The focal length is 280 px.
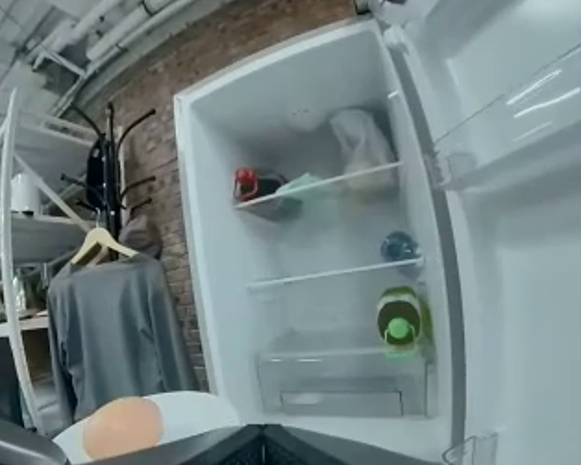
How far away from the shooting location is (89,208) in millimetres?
843

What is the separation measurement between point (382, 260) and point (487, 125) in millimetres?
601

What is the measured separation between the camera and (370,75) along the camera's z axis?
0.589m

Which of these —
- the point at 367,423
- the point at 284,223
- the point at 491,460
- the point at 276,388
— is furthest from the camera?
the point at 284,223

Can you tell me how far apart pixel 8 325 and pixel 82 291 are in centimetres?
37.7

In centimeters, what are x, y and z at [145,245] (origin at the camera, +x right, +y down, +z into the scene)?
(-43.7, 2.6, 78.8)

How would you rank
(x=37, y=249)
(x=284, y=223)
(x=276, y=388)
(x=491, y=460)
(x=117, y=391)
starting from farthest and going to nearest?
(x=37, y=249), (x=284, y=223), (x=117, y=391), (x=276, y=388), (x=491, y=460)

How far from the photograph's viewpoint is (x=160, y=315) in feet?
2.254

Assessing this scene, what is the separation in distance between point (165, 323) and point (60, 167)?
4.283ft

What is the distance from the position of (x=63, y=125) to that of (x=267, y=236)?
3.901 feet

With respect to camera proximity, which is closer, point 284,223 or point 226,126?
point 226,126

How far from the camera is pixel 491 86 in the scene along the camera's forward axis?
0.245 m

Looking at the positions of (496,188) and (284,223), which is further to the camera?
(284,223)

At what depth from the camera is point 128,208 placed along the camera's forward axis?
0.842m

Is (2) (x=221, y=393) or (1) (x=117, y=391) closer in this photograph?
(2) (x=221, y=393)

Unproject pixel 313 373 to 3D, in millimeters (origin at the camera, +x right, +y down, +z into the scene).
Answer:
(54, 296, 545)

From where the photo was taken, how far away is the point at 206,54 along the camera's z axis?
1.341 meters

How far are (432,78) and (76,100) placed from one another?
228.8cm

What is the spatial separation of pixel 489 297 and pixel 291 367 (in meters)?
0.430

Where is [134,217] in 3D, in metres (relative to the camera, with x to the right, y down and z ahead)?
(-0.504, -0.065, 0.844)

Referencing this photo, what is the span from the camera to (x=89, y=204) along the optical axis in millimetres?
852

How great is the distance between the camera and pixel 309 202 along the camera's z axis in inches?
36.32

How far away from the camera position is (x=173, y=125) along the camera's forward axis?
1.359m
